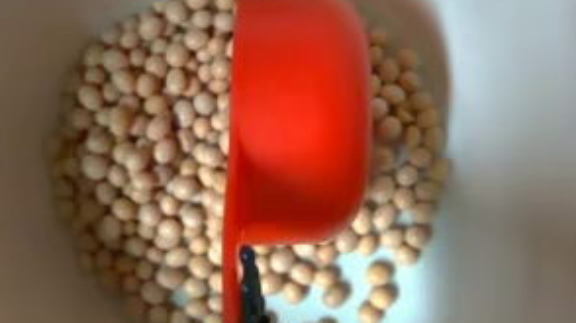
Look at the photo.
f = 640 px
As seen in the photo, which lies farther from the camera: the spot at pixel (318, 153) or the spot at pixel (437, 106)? The spot at pixel (437, 106), by depth.
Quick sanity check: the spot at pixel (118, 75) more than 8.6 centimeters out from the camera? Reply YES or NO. YES
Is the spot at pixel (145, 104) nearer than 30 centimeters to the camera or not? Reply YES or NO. YES
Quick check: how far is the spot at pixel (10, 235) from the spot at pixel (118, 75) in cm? ~5.5 centimeters
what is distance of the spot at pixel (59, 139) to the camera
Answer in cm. The camera is 18.0 centimeters from the spot at pixel (59, 139).
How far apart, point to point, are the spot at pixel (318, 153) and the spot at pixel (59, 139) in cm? The distance is about 9.5 centimeters.
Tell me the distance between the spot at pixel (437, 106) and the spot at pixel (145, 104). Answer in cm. Roughly 8.6 centimeters in a straight line.
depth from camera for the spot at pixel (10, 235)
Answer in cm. I'd estimate 16.1 centimeters.
